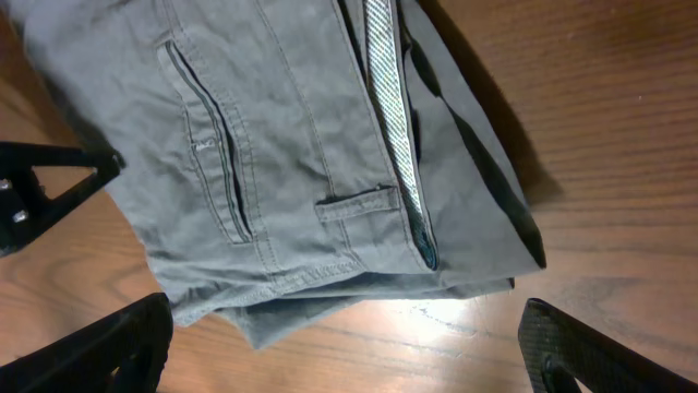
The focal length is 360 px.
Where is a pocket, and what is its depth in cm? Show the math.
Position in the image: (214, 153)
Edge pixels: (179, 50), (245, 241)
Size in pixels = √((245 - 179)² + (241 - 50)²) = 202 px
True size ≈ 12.5 cm
Distance from the camera = focal length · true size / size in pixels = 360 · 12.5 / 202 = 22.3 cm
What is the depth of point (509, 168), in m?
0.16
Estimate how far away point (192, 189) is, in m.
0.24
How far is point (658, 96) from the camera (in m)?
0.15
